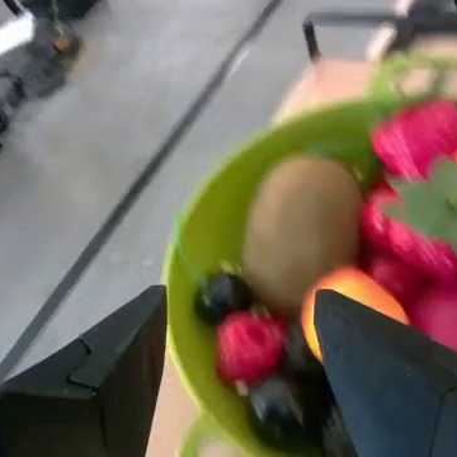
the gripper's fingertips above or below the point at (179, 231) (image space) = below
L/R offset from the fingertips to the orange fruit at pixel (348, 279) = right: 36 millimeters
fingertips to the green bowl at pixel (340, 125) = 105 millimeters
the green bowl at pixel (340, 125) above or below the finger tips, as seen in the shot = above
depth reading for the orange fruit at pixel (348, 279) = 130 millimeters
